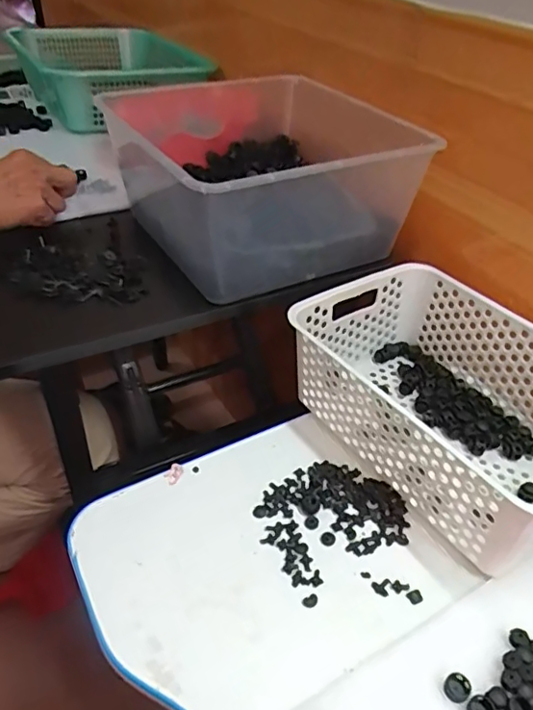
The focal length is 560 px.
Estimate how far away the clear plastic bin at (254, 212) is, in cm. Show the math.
Edge pixels: (121, 179), (445, 142)
True size: about 40.2 cm
Size in pixels = sqrt((445 - 121)^2 + (179 - 142)^2) = 326 px
Depth = focal length * true size / size in pixels = 560 * 40.2 / 326 = 69.1 cm
